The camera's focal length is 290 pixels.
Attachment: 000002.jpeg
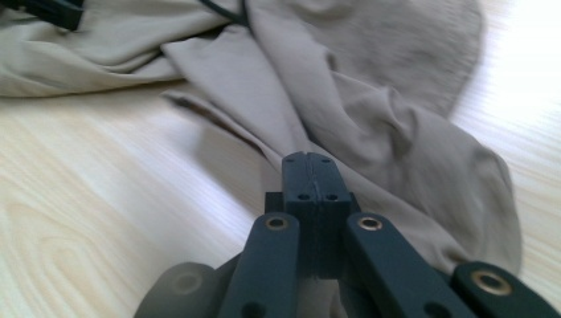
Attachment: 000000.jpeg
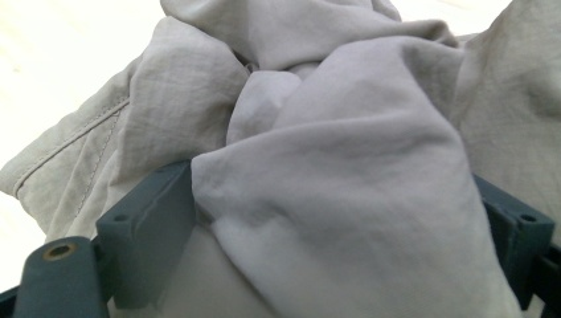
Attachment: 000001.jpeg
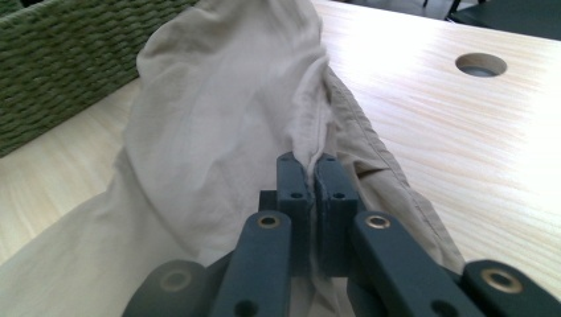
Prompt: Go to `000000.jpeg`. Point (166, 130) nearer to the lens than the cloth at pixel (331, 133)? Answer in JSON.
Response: {"value": false}

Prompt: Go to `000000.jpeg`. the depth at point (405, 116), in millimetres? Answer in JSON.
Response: {"value_mm": 63}

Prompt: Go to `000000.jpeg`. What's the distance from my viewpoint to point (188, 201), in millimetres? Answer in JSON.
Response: {"value_mm": 84}

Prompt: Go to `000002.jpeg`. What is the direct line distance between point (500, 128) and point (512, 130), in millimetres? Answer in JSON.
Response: {"value_mm": 7}

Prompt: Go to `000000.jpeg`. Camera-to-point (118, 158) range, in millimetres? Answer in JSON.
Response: {"value_mm": 86}

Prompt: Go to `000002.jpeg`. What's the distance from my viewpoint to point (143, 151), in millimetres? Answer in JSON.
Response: {"value_mm": 196}

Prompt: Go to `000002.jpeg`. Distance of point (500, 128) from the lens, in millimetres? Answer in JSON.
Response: {"value_mm": 193}

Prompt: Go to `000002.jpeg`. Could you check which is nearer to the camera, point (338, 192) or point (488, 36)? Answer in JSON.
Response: {"value": "point (338, 192)"}

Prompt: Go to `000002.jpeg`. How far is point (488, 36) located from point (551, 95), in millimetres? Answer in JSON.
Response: {"value_mm": 73}

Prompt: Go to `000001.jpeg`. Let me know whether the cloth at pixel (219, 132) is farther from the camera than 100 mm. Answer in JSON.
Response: {"value": true}

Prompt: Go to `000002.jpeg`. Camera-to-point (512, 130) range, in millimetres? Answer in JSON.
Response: {"value_mm": 192}

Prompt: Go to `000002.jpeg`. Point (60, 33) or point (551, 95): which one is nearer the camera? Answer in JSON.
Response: {"value": "point (551, 95)"}

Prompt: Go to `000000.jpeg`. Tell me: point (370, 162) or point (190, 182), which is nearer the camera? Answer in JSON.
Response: {"value": "point (370, 162)"}

